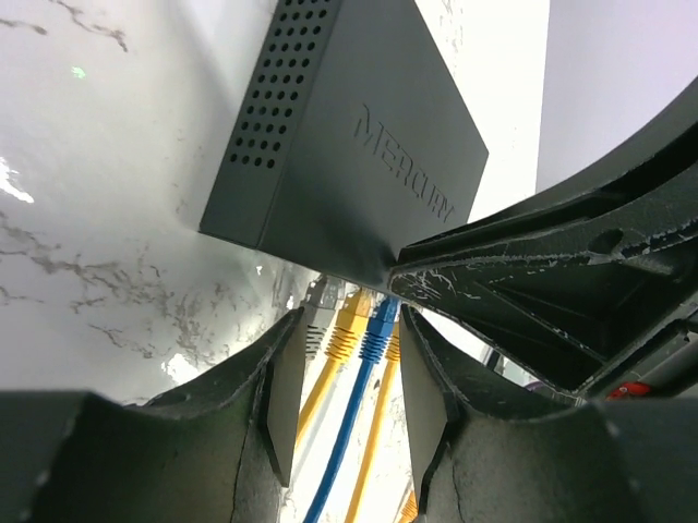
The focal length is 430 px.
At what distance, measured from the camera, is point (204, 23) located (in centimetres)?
11.1

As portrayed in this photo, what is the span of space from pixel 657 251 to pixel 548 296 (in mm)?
40

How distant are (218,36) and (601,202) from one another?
4.91 inches

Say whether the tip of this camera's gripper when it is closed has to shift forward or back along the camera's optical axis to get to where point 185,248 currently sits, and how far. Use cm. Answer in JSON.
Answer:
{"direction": "back", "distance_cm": 2.6}

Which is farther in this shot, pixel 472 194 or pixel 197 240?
pixel 472 194

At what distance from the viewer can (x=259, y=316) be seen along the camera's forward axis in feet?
0.52

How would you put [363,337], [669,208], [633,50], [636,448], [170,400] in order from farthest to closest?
1. [633,50]
2. [363,337]
3. [669,208]
4. [170,400]
5. [636,448]

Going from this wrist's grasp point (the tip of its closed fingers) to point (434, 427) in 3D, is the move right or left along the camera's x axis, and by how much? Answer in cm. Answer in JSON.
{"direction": "right", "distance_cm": 1.7}

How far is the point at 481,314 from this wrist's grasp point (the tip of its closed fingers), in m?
0.05

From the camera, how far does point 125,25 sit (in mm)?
96

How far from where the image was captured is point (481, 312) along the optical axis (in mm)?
161

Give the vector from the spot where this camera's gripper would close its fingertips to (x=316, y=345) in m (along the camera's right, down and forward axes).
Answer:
(-0.013, 0.013, 0.017)

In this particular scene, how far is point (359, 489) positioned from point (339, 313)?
11.5cm

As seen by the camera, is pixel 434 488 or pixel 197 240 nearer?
pixel 434 488

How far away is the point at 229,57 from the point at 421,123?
0.268 ft

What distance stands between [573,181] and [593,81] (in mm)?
409

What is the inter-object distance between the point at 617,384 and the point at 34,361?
16.5 centimetres

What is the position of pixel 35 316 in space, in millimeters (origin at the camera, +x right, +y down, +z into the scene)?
(-72, 12, 95)

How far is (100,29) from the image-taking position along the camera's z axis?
0.301 feet

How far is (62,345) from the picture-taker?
101 millimetres

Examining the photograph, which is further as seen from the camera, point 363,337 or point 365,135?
point 363,337

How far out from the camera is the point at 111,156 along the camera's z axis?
0.328 feet

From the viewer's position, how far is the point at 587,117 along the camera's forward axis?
1.625 feet

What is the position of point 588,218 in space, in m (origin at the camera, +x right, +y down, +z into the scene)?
(0.076, -0.015, 0.139)

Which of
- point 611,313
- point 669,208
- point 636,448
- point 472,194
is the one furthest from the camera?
point 472,194

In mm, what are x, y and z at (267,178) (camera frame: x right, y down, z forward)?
(-24, -23, 116)

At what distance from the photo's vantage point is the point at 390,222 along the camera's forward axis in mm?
170
